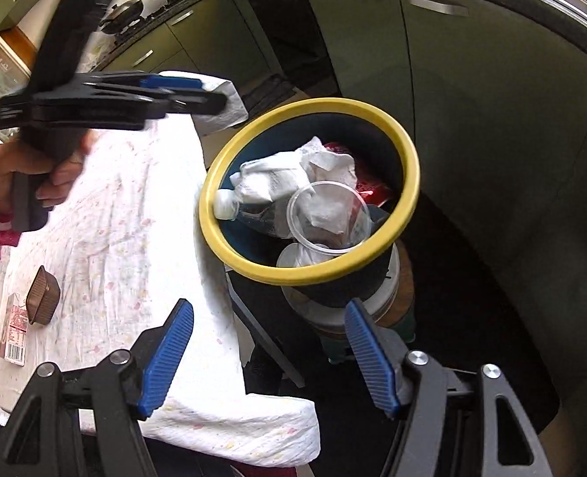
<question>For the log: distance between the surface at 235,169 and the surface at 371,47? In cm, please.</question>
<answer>54.0</answer>
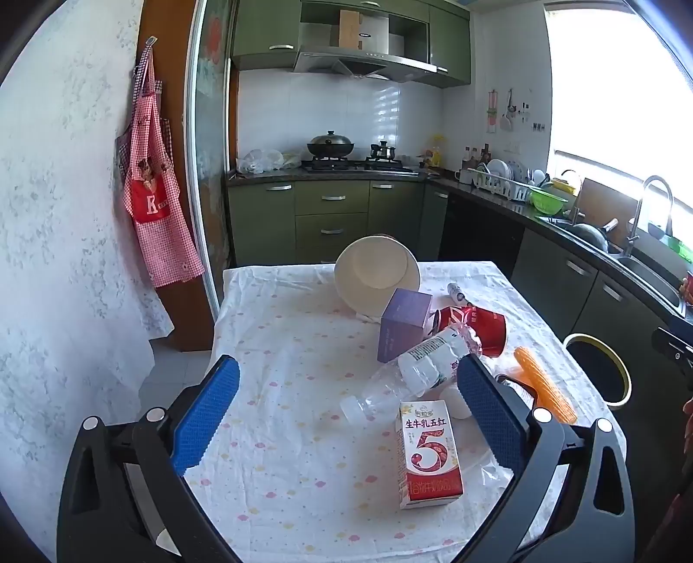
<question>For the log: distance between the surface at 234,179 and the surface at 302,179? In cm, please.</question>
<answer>40.7</answer>
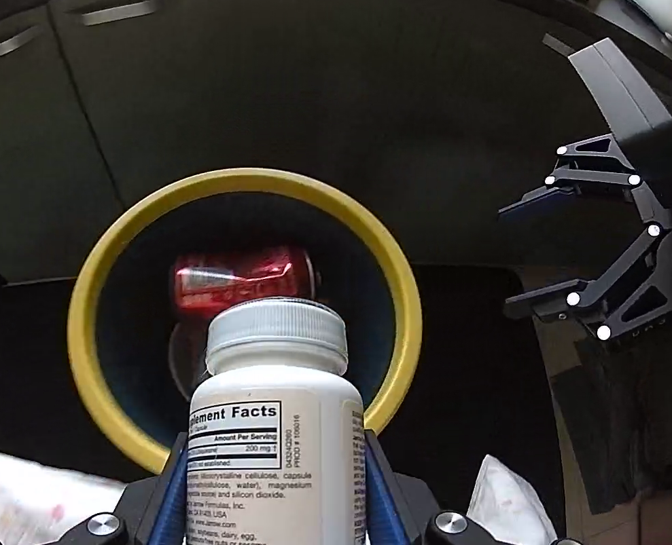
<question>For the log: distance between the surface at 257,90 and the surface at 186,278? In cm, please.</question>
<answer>35.0</answer>
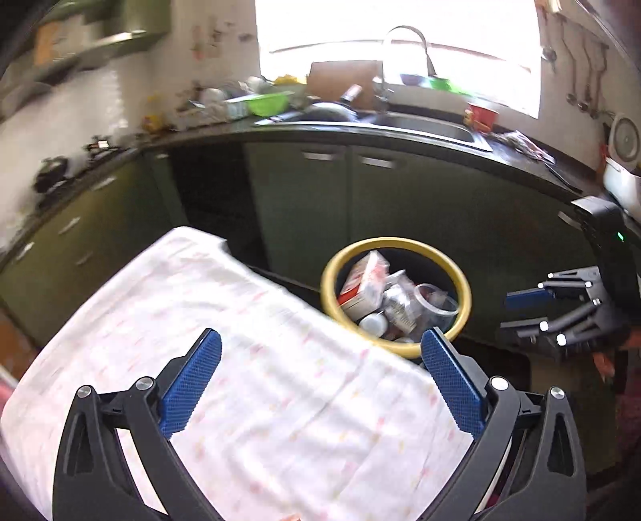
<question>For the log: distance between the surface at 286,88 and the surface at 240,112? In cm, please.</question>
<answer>27.6</answer>
